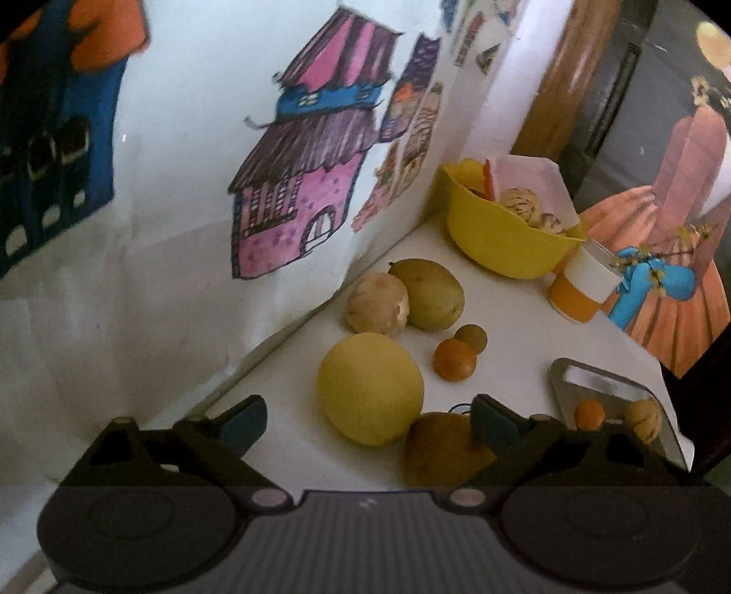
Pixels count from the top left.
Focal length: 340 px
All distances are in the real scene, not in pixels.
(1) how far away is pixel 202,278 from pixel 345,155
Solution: ~7.9 centimeters
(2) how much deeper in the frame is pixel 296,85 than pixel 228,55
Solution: I'd say 2.6 centimeters.
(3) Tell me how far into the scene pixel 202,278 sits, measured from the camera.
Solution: I'd estimate 10.6 centimeters.
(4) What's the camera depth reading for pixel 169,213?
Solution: Roughly 7.9 centimeters from the viewpoint.
